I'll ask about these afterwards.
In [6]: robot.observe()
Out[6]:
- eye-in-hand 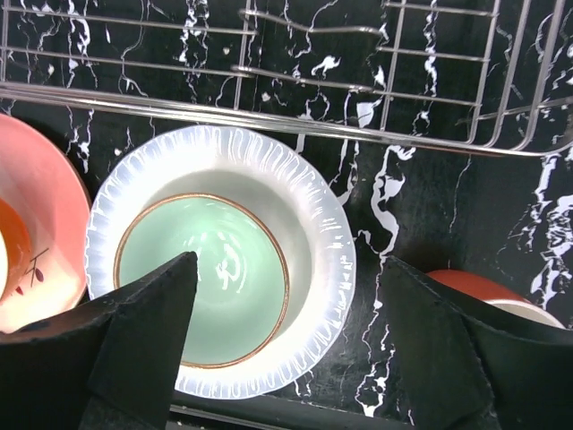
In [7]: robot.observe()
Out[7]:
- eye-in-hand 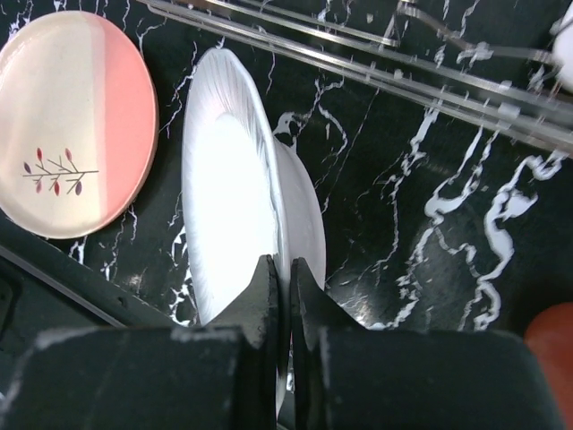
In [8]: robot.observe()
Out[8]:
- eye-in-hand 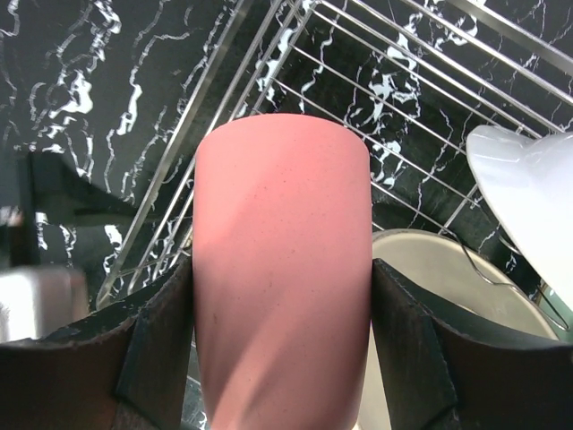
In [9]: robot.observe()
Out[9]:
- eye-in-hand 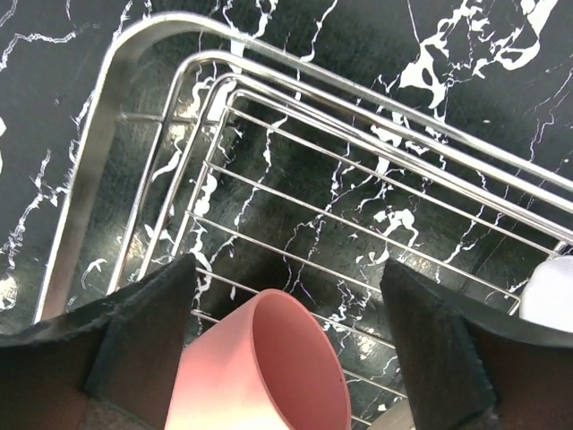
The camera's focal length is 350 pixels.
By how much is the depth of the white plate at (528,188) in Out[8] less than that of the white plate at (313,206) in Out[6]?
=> 7.9 cm
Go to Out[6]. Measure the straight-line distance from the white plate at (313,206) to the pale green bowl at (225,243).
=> 7.6 cm
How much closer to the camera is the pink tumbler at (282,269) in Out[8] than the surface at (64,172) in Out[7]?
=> 22.7 cm
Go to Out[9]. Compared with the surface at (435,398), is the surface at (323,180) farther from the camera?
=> Yes
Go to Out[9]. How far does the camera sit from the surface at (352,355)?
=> 24.6 cm
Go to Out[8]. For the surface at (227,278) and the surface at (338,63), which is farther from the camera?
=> The surface at (338,63)
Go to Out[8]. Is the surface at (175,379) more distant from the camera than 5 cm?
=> Yes
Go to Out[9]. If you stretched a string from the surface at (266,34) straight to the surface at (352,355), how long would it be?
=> 21.1 cm
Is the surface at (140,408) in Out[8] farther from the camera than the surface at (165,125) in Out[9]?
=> No
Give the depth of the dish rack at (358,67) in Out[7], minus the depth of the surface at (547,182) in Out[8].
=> 9.0 cm
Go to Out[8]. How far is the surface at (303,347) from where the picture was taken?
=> 10.3 cm
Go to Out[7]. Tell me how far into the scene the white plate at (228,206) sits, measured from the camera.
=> 21.2 cm
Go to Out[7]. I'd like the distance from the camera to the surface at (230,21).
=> 29.1 cm
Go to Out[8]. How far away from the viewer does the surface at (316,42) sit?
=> 30.5 cm
